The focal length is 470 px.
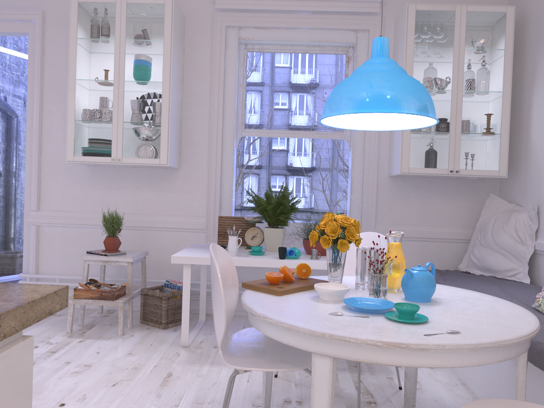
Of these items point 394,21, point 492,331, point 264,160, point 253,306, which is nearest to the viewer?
point 492,331

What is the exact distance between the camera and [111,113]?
3.69 metres

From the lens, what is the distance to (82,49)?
3691 mm

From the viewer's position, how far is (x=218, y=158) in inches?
160

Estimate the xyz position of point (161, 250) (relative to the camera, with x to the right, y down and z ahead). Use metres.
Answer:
(-0.96, 0.40, 4.10)

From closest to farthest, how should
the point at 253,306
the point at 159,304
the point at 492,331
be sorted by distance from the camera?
the point at 492,331 < the point at 253,306 < the point at 159,304

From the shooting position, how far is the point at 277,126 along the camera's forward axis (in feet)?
13.8

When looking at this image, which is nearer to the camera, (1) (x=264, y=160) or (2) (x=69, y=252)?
(2) (x=69, y=252)

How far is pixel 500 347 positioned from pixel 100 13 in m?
3.60

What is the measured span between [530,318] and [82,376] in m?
2.24

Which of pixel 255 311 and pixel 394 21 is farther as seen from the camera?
pixel 394 21

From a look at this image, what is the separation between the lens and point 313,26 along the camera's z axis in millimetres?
4023

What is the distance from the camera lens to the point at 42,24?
4.06 meters

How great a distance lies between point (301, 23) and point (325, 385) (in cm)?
331

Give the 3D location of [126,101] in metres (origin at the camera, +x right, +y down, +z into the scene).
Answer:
(-1.14, -0.80, 3.69)

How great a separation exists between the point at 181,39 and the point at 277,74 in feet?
2.87

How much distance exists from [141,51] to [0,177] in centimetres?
232

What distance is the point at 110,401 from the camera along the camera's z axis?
7.59 ft

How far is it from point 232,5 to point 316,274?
2.38 m

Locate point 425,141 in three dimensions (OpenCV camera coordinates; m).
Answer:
(1.18, -0.48, 3.62)

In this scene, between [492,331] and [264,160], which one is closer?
[492,331]

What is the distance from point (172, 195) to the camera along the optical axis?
4.09 meters

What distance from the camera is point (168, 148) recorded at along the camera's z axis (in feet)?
12.1
